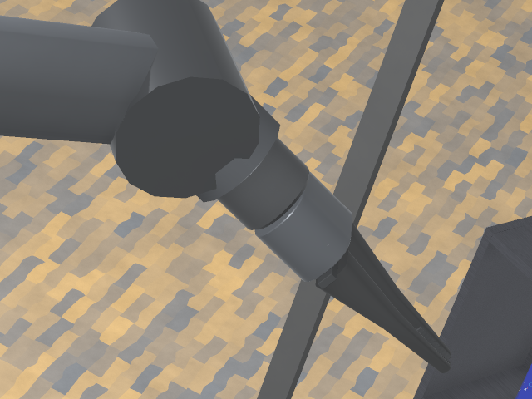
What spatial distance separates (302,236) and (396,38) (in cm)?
92.6

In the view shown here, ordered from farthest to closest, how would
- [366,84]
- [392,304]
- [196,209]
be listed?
1. [366,84]
2. [196,209]
3. [392,304]

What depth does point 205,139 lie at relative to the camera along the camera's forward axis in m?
1.38

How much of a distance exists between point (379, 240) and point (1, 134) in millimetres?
2431

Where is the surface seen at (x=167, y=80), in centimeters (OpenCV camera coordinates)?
(-6.4, -7.7, 134.6)

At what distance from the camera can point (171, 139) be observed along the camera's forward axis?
54.01 inches

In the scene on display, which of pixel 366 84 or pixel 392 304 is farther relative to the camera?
pixel 366 84

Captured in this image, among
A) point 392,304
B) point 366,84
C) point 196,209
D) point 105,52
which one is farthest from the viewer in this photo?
point 366,84

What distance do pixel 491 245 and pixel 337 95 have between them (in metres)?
1.38

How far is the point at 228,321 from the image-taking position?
3405mm

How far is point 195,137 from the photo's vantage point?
4.516 ft

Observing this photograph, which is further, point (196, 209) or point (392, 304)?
point (196, 209)

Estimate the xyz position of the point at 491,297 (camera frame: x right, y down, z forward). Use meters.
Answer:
(0.307, 0.133, 2.828)

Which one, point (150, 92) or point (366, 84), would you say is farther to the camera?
point (366, 84)

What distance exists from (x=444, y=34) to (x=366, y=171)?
2.06 meters

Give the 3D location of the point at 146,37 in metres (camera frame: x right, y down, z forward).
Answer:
(-0.079, -0.107, 1.379)

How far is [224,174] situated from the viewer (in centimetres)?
140.1

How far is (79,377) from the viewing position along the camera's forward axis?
318.5 cm

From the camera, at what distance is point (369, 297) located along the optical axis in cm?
145.1

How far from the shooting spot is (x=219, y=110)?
1368mm

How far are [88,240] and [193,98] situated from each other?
7.012ft

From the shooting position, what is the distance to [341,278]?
56.57 inches

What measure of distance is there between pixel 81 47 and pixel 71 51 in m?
0.01
